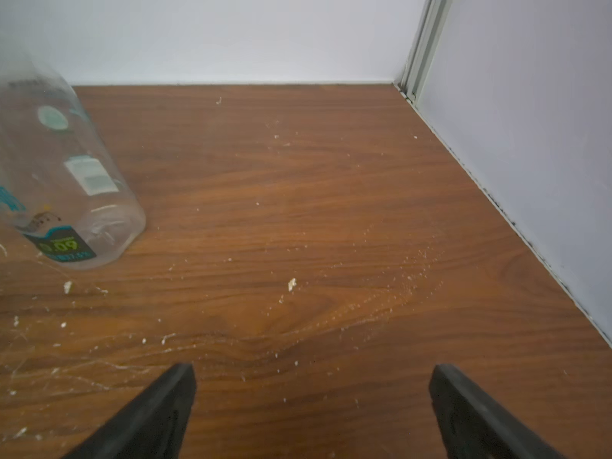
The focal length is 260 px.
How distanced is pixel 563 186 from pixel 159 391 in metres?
0.374

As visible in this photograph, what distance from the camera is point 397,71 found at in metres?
0.468

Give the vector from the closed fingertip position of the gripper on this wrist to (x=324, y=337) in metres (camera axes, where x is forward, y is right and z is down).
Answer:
(0.087, 0.014, 0.020)

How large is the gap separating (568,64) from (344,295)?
1.030 feet

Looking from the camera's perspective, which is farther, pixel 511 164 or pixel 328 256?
pixel 511 164

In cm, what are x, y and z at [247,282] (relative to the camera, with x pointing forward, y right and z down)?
(20.5, -4.7, 4.0)

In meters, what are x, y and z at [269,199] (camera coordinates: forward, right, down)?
(0.269, -0.038, -0.029)

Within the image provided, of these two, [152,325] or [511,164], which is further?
[511,164]

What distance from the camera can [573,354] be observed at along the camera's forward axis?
189 mm

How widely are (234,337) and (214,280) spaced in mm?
48

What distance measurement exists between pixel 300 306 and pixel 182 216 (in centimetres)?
14.1

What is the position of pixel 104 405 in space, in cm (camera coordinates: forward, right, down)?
(14.7, -11.8, 9.6)

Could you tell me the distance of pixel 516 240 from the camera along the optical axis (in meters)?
0.258

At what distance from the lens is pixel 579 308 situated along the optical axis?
0.709 ft

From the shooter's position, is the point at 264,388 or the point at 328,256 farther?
the point at 328,256

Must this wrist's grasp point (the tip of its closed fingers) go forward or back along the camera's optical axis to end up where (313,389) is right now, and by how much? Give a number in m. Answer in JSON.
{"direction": "forward", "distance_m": 0.066}

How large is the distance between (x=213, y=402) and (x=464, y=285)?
0.681 feet

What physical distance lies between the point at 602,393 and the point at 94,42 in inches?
26.24

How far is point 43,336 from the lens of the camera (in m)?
0.168

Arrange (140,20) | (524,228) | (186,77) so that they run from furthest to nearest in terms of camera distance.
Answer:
(186,77)
(140,20)
(524,228)

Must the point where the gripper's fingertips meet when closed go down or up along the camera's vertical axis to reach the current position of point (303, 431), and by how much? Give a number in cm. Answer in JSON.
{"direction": "down", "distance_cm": 5.7}

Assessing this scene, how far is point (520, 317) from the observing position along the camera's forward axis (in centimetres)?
20.5

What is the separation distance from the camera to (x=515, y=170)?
0.323 meters

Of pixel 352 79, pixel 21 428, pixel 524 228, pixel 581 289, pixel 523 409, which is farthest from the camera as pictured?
pixel 352 79

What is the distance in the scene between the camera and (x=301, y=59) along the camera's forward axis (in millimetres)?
426

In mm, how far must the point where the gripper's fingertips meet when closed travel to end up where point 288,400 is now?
77

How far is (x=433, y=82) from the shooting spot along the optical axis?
461 mm
